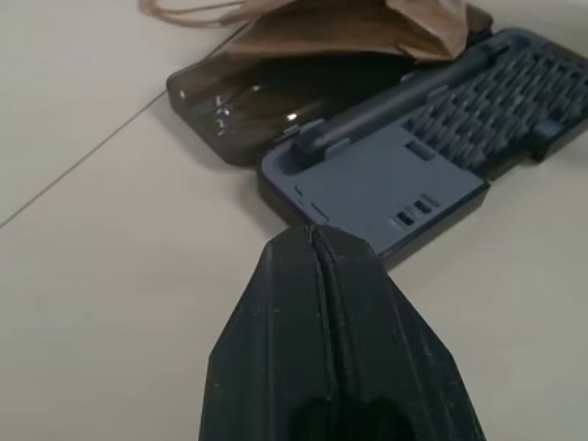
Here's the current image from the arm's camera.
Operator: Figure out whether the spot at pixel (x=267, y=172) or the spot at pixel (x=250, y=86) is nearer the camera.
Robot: The spot at pixel (x=267, y=172)
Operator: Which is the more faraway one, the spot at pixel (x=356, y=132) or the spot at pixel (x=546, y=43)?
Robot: The spot at pixel (x=546, y=43)
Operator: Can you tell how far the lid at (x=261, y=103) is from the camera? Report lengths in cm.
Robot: 28.3 centimeters
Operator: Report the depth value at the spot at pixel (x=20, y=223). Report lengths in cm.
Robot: 25.0 centimeters
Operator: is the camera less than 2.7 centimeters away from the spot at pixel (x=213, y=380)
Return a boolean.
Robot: False
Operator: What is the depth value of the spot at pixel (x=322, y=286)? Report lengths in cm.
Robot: 7.2 centimeters
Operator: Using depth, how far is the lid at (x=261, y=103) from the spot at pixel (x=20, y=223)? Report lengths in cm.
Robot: 14.1 centimeters
